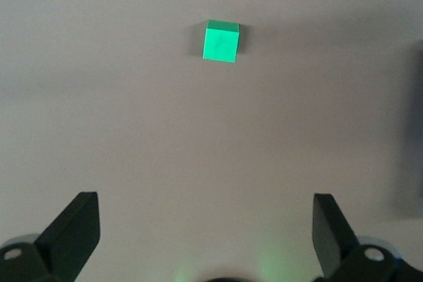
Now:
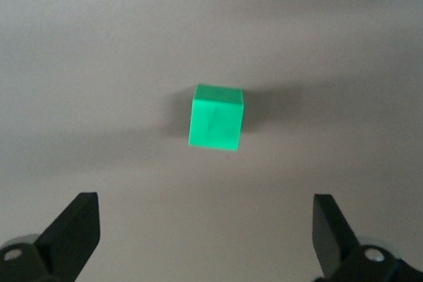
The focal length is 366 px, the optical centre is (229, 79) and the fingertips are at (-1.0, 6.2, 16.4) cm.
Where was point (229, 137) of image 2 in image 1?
[229, 53]
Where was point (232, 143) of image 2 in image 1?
[231, 57]
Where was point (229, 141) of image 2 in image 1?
[229, 56]
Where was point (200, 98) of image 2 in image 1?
[211, 27]
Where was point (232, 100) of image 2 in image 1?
[232, 29]
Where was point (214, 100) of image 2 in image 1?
[220, 29]
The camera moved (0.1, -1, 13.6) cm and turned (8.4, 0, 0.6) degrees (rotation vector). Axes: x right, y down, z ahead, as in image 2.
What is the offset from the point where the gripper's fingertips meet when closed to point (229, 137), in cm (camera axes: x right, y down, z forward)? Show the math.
In image 1: (229, 53)
Lens distortion: small
Corrected for the turn = (229, 53) rotated by (-8.4, 0, -0.6) degrees = (229, 107)
Disparity in y = 107 - 137 = -30 px
Pixels from centre = 107 - 79 = 28 px
Depth = (focal length · move down - pixels from centre · move ahead) / disparity = (366 · (-1) - 28 · 13.6) / (-30) = (-366 - 380.8) / (-30) = -746.8 / (-30) = 24.9 cm
Right of the camera = (x - centre x) · depth / focal length = (229 - 229) · 24.9 / 366 = 0.0 cm
Down from the camera = (y - centre y) · depth / focal length = (137 - 79) · 24.9 / 366 = 3.9 cm
From the fingertips = (right, down, depth) - fingertips = (0.0, 3.9, 24.9) - (-1.0, 6.2, 16.4) = (1.0, -2.3, 8.5) cm
Between the fingers? no
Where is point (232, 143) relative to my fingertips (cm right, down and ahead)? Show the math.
In image 1: (231, 57)
Lens distortion: small
Corrected for the turn = (231, 57) rotated by (-8.4, 0, -0.6) degrees = (231, 111)
Disparity in y = 111 - 143 = -32 px
Pixels from centre = 111 - 79 = 32 px
Depth = (focal length · move down - pixels from centre · move ahead) / disparity = (366 · (-1) - 32 · 13.6) / (-32) = (-366 - 435.2) / (-32) = -801.2 / (-32) = 25.0 cm
Right of the camera = (x - centre x) · depth / focal length = (232 - 229) · 25.0 / 366 = 0.2 cm
Down from the camera = (y - centre y) · depth / focal length = (143 - 79) · 25.0 / 366 = 4.4 cm
From the fingertips = (right, down, depth) - fingertips = (0.2, 4.4, 25.0) - (-1.0, 6.2, 16.4) = (1.2, -1.8, 8.6) cm
Between the fingers? no
